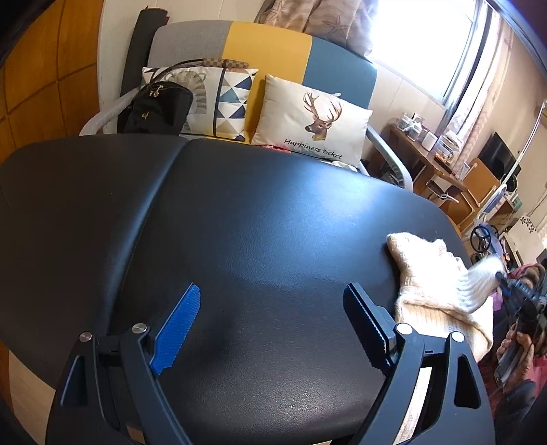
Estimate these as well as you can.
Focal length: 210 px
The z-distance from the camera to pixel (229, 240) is 28.0 centimeters.
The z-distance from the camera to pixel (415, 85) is 91.8 centimeters.
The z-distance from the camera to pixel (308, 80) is 75.1 centimeters.
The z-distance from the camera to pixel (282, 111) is 74.1 centimeters.
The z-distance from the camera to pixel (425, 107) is 101.6 centimeters.
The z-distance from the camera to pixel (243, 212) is 31.8 centimeters.
